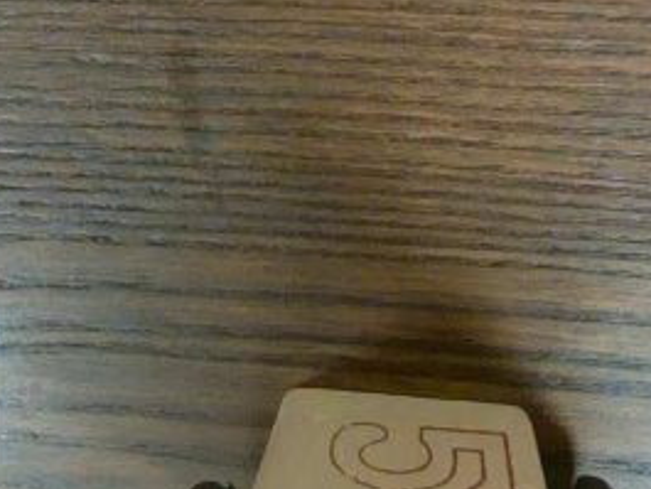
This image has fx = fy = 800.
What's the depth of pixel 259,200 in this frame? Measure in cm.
It's roughly 9.2 centimetres from the lens.
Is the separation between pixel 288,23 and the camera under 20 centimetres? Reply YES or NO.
YES
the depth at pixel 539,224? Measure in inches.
Pixel 539,224 sits about 3.5 inches away.
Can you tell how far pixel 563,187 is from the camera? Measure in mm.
Somewhere near 87 millimetres.
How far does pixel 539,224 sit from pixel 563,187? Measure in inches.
Roughly 0.2 inches in a straight line.
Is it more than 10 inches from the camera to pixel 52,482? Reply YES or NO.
NO
